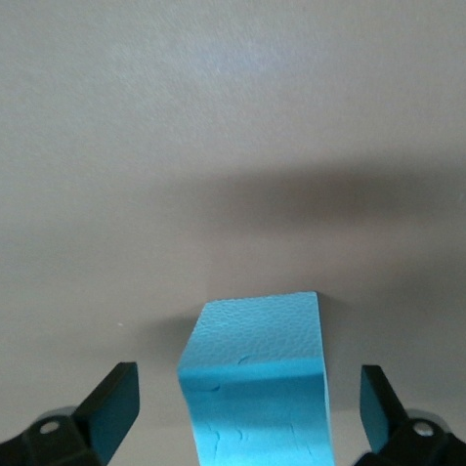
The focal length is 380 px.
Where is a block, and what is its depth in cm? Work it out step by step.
Position in the image: (252, 363)
Edges: (182, 393), (325, 379)
Apparent size = √((325 - 182)² + (393 - 379)²) = 144 px
True size ≈ 5.7 cm
Depth = focal length × true size / apparent size = 380 × 5.7 / 144 = 15.0 cm
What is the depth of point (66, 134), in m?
0.183
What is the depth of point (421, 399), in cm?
21.6
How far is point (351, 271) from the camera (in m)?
0.196
